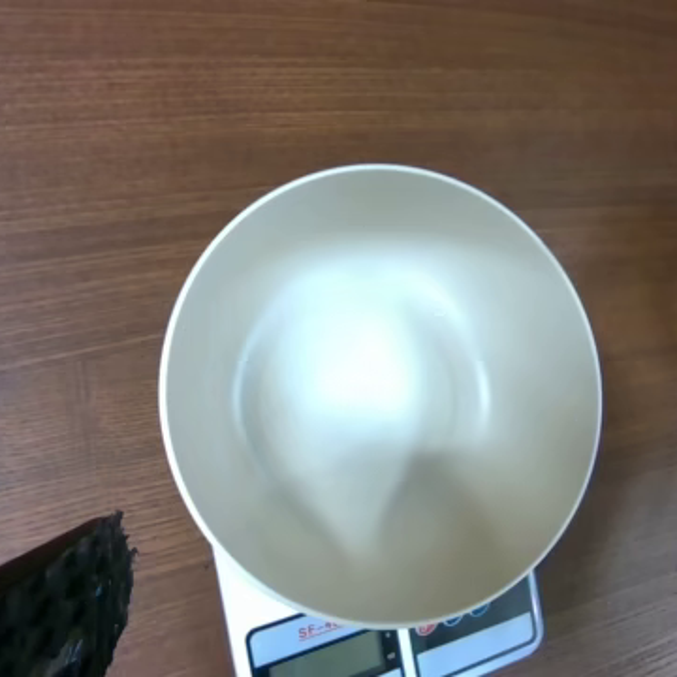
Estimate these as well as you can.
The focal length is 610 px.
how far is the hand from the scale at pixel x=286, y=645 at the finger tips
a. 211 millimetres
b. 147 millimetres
a

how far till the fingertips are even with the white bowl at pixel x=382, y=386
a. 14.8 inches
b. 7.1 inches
b

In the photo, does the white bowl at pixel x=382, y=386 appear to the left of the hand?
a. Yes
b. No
a

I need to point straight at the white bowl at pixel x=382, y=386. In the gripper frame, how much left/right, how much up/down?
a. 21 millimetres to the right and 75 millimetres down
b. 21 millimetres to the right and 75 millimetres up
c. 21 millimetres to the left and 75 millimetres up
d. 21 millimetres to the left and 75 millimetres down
d

